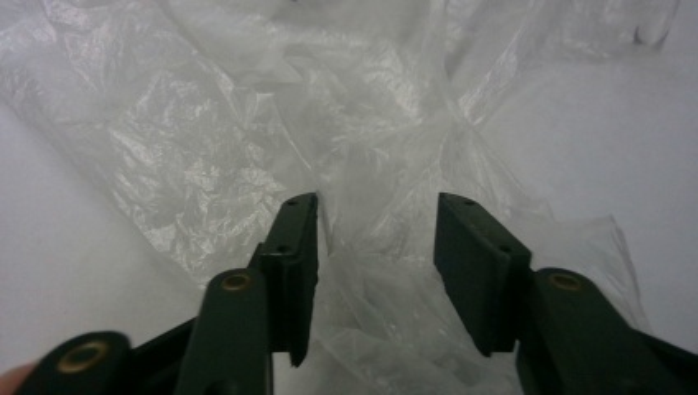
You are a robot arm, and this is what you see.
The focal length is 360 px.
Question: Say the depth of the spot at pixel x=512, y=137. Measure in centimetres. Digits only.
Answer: 13.4

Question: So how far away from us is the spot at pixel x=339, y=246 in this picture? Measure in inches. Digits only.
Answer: 4.2

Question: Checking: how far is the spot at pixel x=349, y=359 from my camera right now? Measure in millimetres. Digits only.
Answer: 92

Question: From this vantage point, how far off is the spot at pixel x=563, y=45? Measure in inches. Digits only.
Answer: 5.8

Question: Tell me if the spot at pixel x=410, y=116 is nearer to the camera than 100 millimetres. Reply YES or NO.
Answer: NO.

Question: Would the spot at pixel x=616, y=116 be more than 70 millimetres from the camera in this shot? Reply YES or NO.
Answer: YES.

